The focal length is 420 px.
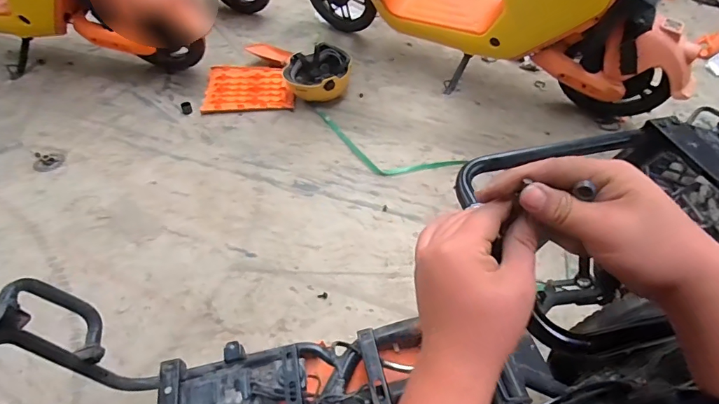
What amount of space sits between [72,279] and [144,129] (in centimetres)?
60.4

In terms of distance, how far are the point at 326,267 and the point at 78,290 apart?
58.6 cm

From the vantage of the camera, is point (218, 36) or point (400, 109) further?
point (218, 36)

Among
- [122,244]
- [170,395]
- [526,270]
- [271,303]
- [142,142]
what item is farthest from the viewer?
[142,142]

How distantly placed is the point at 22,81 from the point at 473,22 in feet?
5.600

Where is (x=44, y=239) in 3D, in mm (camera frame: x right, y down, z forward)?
(-822, 97, 1107)

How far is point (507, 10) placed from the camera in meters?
1.392

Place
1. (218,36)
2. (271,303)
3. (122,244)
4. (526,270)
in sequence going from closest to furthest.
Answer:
(526,270) → (271,303) → (122,244) → (218,36)

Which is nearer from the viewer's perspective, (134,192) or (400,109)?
(134,192)

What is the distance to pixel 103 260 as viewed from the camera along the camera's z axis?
1076 millimetres

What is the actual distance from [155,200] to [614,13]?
1.423 meters

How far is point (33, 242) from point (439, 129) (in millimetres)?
1254

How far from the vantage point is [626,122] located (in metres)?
1.579

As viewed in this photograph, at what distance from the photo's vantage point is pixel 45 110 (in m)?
1.447

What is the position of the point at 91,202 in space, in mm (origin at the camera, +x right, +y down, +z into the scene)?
(-772, 0, 1220)

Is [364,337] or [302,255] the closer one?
[364,337]

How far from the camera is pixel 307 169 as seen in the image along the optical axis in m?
1.340

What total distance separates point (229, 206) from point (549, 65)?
116.4 cm

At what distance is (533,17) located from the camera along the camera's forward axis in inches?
53.23

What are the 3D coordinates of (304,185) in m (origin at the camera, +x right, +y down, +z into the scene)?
(-0.164, -0.051, 1.277)

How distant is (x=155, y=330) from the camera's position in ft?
3.076

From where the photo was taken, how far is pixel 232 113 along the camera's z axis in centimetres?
150.9

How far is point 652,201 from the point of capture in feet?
0.897
